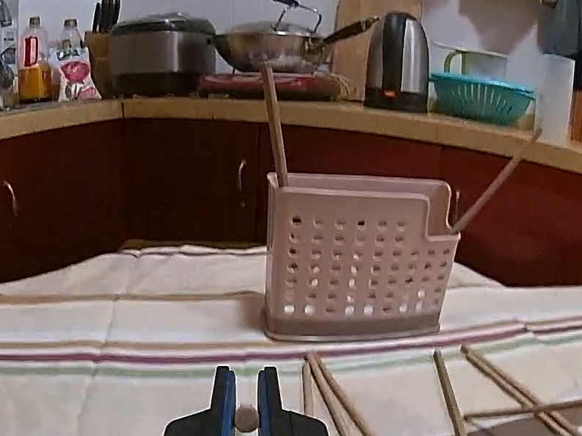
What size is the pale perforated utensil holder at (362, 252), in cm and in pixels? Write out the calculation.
Physical span: about 15.6 cm
Edge pixels: (360, 338), (364, 176)
Span in pixels = sqrt((364 - 360)^2 + (338 - 176)^2) = 162 px
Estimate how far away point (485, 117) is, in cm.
93.6
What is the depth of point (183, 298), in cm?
48.4
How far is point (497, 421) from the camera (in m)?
0.307
